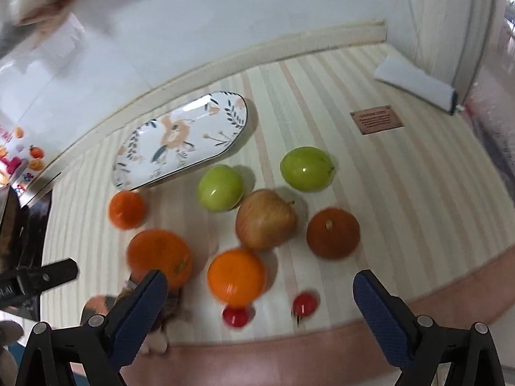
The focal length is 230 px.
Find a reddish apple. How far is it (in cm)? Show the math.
Pixel: (265, 219)
Endpoints: (238, 240), (288, 202)
Size in pixels = √((288 - 238)² + (240 - 202)²) = 63 px
True size ≈ 6.5 cm
Distance from the camera = focal length × true size / size in pixels = 230 × 6.5 / 63 = 23.7 cm
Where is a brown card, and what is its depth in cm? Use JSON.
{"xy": [375, 119], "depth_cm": 29.7}
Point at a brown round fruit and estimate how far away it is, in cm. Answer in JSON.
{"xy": [332, 233], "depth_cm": 20.4}
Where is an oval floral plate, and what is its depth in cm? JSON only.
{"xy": [181, 139], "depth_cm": 37.6}
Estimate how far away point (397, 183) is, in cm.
25.1
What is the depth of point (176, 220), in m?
0.32
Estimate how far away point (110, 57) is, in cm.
32.5
